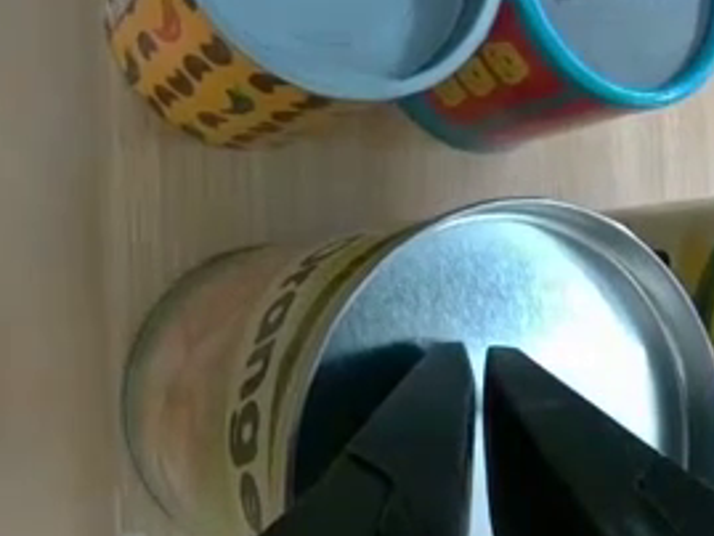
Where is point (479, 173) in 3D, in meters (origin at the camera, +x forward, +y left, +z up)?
(0.225, -0.032, 0.025)

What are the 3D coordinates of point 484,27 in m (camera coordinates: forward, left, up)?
(0.156, -0.023, 0.044)

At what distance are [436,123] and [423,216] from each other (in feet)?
0.077

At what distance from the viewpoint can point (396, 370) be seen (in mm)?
112

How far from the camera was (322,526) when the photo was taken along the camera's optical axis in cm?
6.4

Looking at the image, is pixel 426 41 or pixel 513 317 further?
pixel 426 41

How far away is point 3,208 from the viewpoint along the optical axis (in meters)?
0.216

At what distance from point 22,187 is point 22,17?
0.140 ft

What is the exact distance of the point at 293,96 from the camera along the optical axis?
14.9 cm

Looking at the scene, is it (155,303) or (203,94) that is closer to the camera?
(203,94)

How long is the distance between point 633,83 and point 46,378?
0.510 feet

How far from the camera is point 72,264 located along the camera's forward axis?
0.731 feet

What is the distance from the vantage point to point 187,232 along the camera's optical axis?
0.192 metres

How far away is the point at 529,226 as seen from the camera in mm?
123

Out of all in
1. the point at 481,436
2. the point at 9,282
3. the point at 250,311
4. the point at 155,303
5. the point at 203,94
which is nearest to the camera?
the point at 481,436

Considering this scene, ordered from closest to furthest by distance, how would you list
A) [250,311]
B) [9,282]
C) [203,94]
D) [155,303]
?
[250,311], [203,94], [155,303], [9,282]

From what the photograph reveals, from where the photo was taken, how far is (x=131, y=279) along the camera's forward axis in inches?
7.37

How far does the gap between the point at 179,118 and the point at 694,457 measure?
0.121 meters

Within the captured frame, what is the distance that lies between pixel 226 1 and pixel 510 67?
2.55 inches

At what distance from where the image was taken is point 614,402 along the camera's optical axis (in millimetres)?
123

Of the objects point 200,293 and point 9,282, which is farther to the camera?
point 9,282

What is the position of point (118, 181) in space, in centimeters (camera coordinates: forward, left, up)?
(18.7, 5.0, 1.8)

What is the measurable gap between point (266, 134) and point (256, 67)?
0.130 feet
